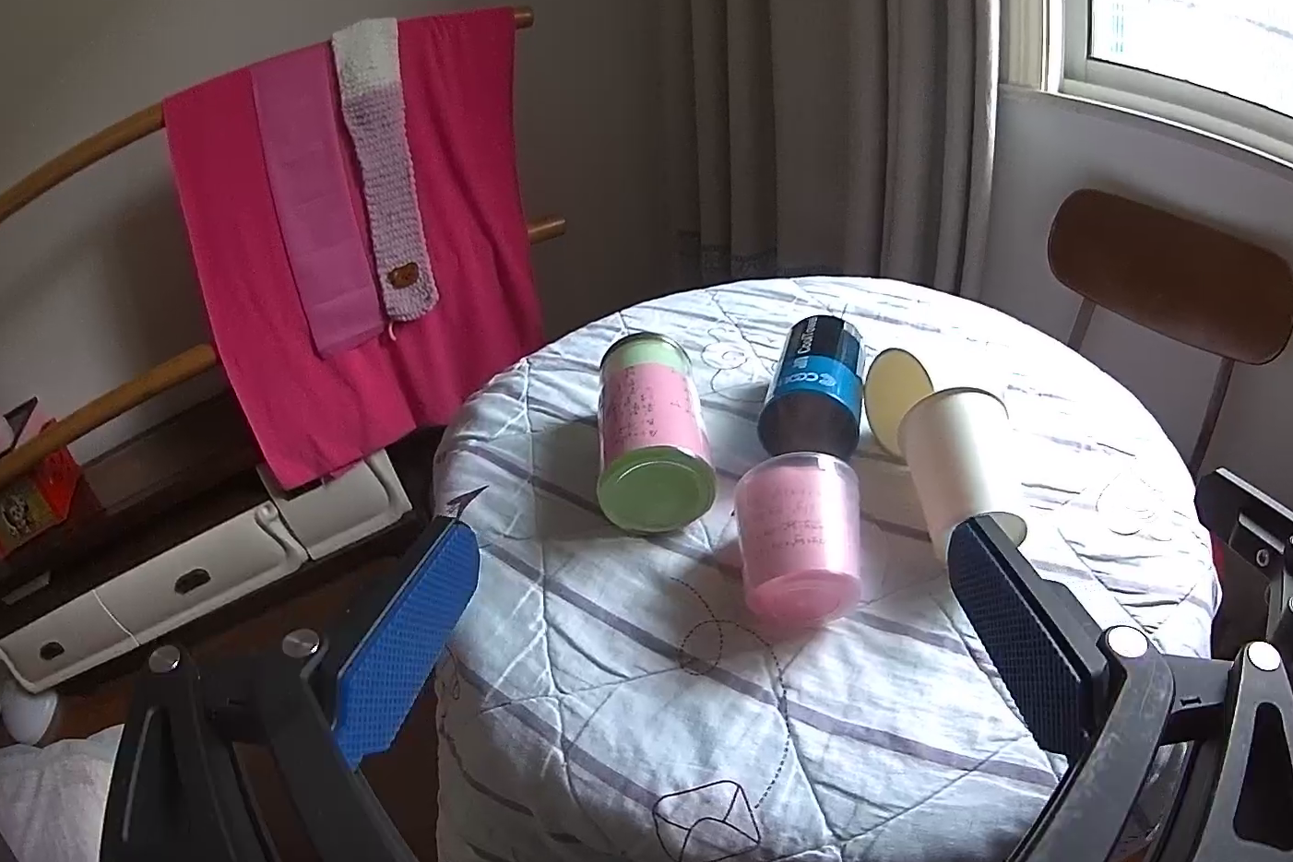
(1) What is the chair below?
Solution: The chair is below the window.
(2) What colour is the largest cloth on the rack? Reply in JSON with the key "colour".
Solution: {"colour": "bright pink"}
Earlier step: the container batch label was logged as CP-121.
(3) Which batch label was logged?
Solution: CP-121
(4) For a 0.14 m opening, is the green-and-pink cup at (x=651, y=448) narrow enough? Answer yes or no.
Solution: yes
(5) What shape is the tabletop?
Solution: The tabletop is round.
